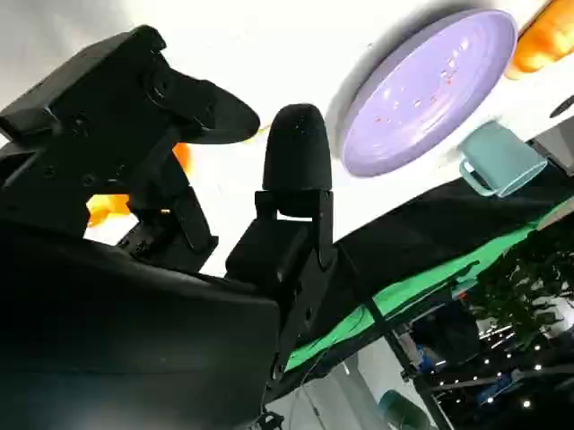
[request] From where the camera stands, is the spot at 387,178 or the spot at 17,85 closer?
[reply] The spot at 17,85
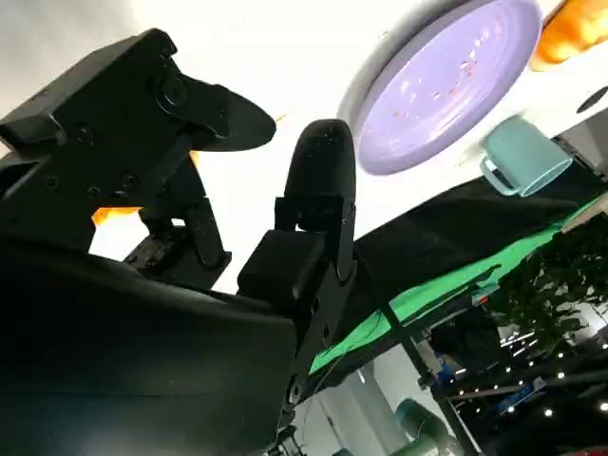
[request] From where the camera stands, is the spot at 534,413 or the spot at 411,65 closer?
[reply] The spot at 411,65
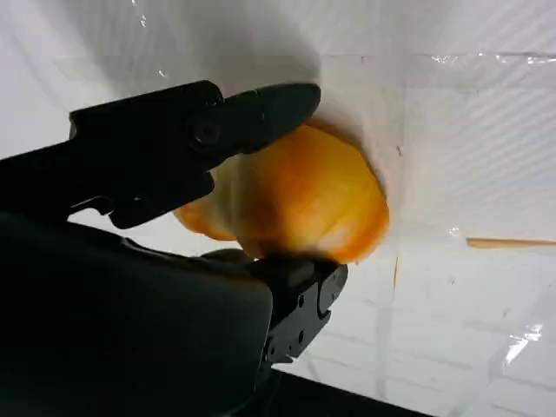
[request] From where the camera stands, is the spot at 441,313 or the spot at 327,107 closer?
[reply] The spot at 327,107
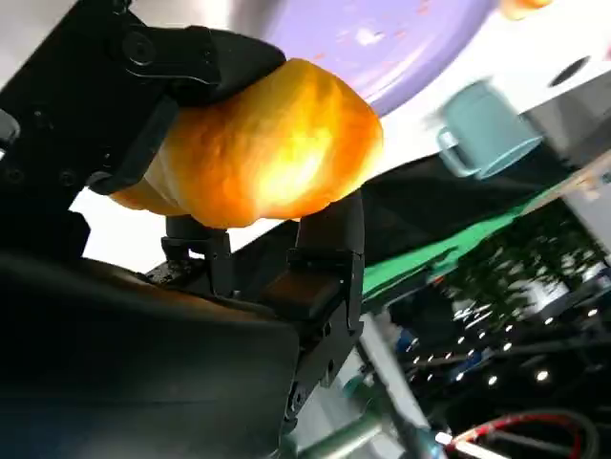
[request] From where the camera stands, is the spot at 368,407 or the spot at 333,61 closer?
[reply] The spot at 333,61
